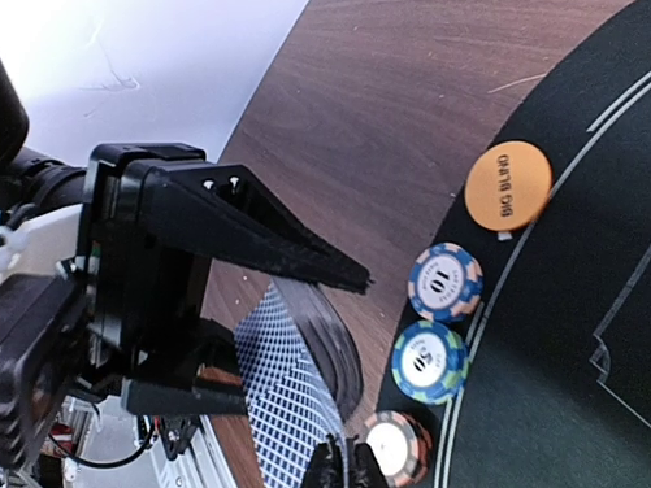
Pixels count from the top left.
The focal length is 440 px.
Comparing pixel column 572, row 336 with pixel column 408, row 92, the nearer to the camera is pixel column 572, row 336.
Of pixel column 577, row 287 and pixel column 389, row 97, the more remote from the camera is pixel column 389, row 97.
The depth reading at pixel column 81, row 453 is 68.5cm.
